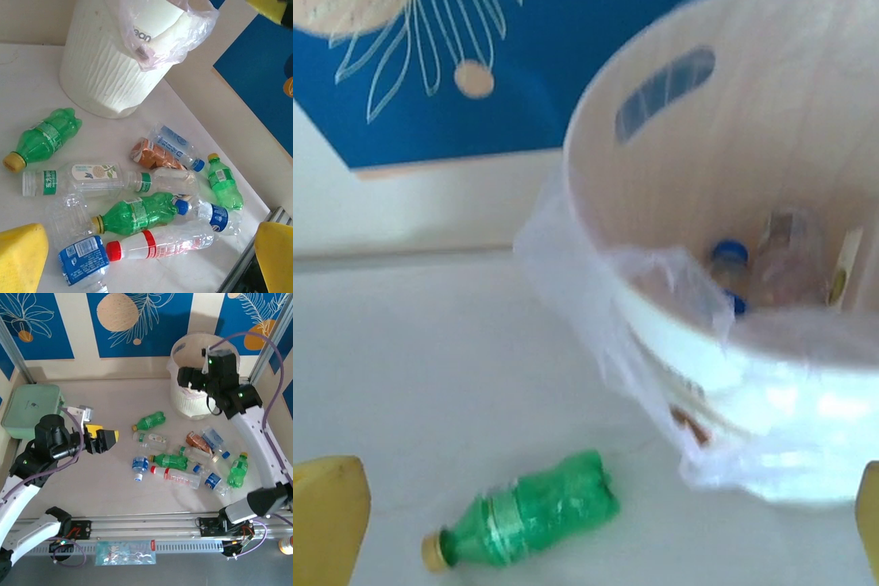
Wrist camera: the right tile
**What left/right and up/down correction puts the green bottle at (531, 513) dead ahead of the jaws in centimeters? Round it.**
Just 6 cm to the left and 26 cm down.

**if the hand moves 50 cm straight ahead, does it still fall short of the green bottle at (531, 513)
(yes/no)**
No.

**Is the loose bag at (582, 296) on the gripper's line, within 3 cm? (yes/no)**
No.

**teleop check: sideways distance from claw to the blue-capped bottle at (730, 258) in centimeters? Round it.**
For the blue-capped bottle at (730, 258): 10 cm to the right.

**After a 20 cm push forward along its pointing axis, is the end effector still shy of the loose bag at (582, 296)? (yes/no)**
No.

